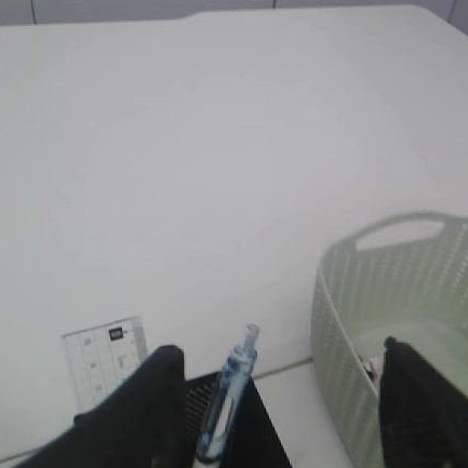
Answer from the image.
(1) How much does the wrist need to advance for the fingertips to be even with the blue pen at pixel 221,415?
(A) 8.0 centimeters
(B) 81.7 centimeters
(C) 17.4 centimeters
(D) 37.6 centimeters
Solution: (A)
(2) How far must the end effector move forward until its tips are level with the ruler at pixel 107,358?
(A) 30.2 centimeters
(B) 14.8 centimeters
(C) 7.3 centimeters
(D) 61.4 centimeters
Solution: (C)
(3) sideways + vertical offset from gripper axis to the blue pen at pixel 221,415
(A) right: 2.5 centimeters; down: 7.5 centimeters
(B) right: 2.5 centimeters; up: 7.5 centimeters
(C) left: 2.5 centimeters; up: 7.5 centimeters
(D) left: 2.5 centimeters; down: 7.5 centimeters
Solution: (D)
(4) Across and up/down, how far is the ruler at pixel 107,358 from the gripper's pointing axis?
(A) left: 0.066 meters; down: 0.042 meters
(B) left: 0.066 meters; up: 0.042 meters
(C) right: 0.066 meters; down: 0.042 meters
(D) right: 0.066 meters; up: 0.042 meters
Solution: (A)
